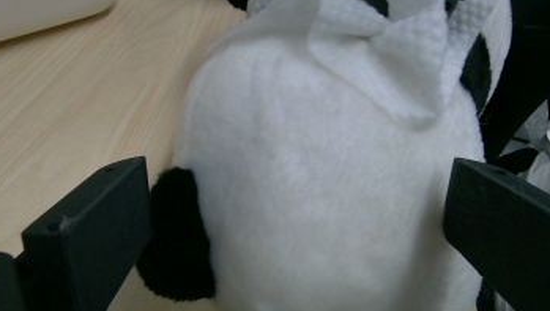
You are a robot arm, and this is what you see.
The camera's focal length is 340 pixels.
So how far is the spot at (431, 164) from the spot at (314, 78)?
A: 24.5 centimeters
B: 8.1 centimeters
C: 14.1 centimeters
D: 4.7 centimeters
D

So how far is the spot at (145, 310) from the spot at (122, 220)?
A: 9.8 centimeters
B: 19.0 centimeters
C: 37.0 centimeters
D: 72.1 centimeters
A

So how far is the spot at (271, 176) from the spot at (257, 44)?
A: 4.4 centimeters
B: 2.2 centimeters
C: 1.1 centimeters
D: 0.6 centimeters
A

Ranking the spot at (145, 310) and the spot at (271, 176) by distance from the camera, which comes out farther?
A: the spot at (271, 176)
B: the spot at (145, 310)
B

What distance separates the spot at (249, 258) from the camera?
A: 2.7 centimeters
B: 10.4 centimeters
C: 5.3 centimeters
B

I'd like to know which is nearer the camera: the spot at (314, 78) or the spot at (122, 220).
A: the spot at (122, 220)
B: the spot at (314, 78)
A

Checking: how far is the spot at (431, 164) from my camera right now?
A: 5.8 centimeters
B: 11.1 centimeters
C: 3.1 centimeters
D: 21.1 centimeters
B

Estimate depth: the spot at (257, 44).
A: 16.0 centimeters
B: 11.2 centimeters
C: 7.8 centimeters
B

